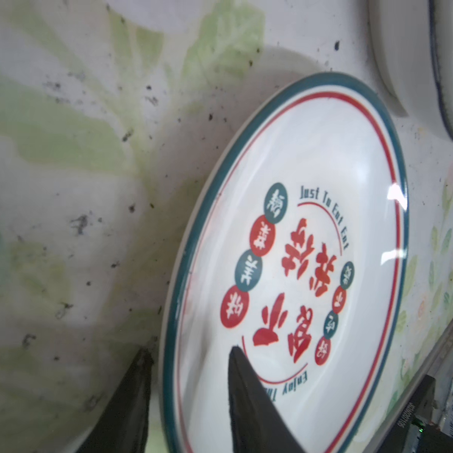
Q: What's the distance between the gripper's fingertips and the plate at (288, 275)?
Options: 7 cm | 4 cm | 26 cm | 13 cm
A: 7 cm
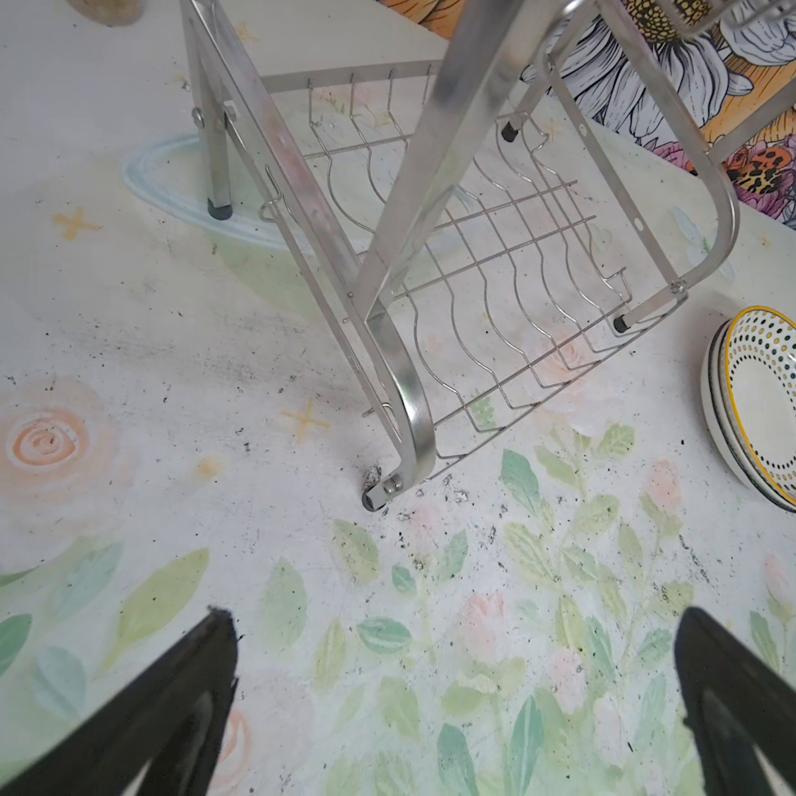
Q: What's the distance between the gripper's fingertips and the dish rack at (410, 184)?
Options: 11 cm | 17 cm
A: 11 cm
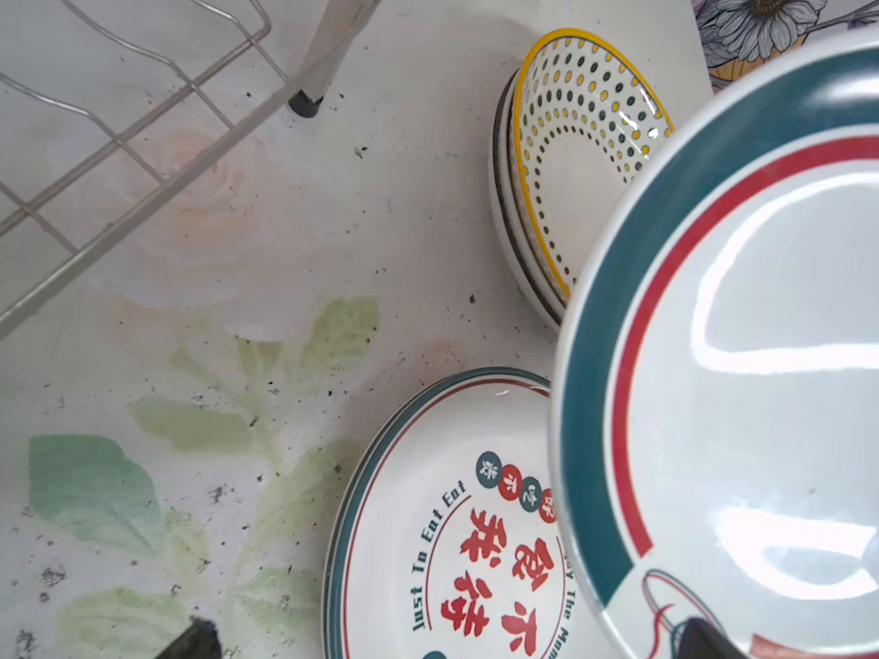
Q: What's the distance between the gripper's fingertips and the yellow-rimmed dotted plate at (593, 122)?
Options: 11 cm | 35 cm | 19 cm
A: 35 cm
